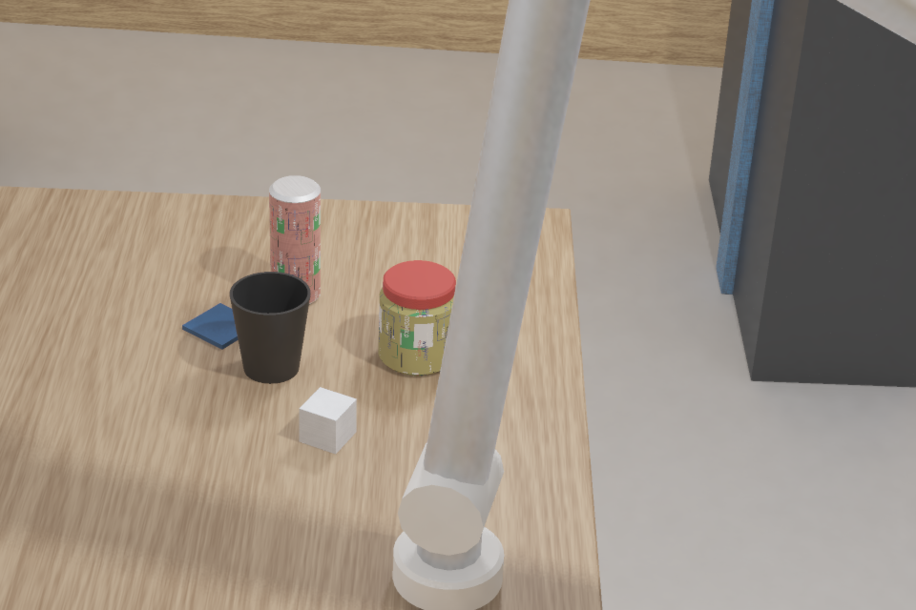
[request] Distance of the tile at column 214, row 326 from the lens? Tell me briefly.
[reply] The tile at column 214, row 326 sits about 193 centimetres away.
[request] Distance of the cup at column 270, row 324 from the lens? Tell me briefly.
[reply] The cup at column 270, row 324 sits about 181 centimetres away.
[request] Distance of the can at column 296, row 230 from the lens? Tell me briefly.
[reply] The can at column 296, row 230 sits about 192 centimetres away.
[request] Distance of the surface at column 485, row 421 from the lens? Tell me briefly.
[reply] The surface at column 485, row 421 sits about 150 centimetres away.
